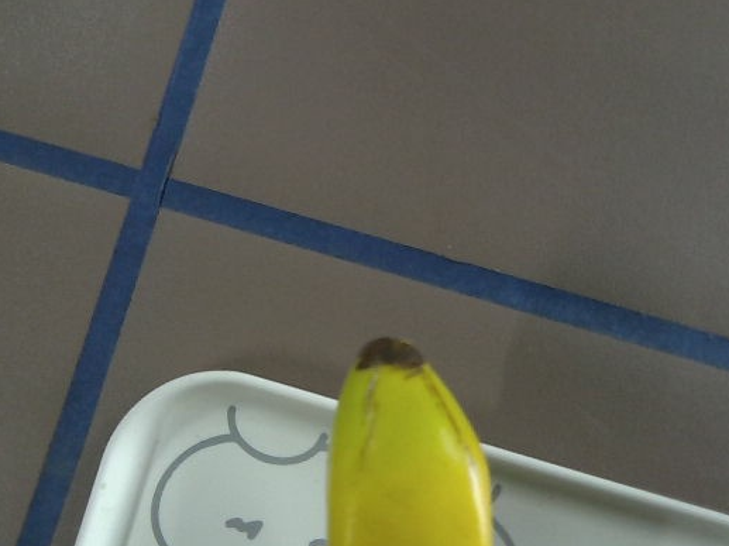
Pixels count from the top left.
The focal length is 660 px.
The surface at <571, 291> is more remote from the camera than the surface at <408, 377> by 7.5 centimeters.
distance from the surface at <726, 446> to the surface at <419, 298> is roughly 10.4 centimeters
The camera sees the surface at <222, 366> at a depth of 20.3 centimeters.
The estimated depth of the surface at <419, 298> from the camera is 20.6 centimeters.
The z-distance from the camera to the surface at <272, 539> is 19.5 centimeters.
